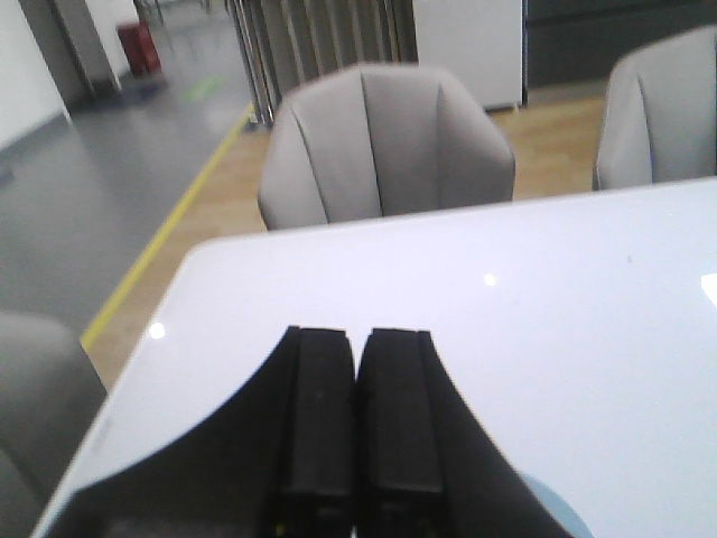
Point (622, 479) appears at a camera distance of 0.450m.
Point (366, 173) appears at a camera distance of 1.161m.
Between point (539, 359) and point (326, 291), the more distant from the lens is point (326, 291).
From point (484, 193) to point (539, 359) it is 0.552m.
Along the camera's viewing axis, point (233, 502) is 0.064m out.
